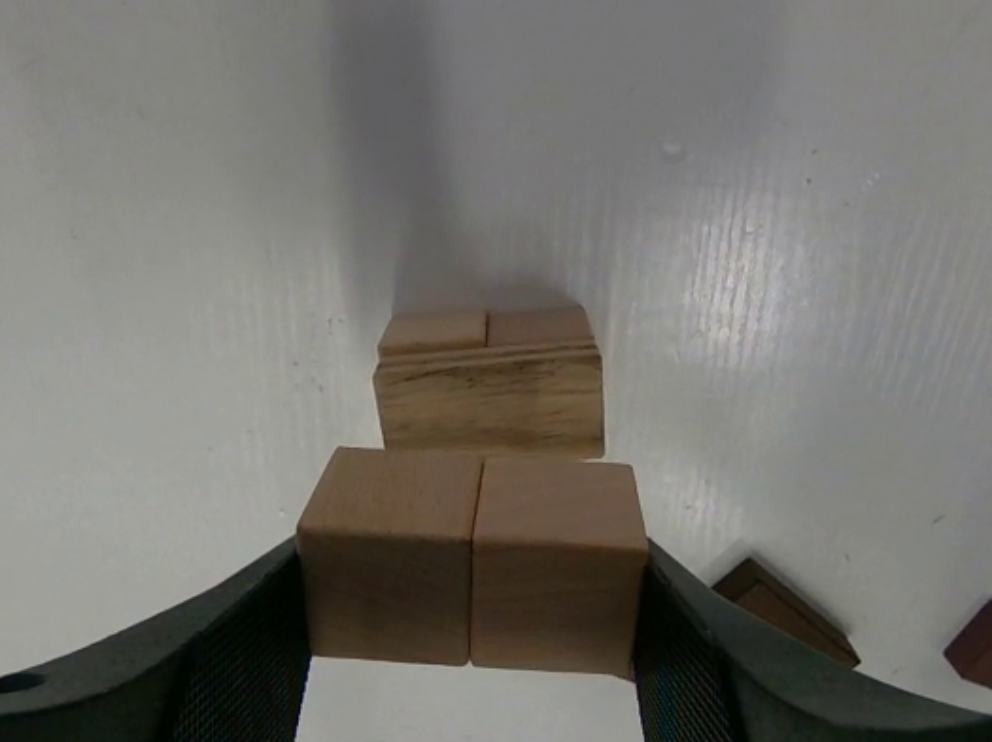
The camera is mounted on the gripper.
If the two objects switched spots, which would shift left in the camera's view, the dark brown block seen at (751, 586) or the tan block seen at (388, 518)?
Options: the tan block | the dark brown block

the dark brown block

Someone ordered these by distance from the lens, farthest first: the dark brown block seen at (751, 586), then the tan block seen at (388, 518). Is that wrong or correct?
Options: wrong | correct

correct

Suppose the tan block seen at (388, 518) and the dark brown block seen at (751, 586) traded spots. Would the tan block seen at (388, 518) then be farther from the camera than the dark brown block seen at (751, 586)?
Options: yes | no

yes

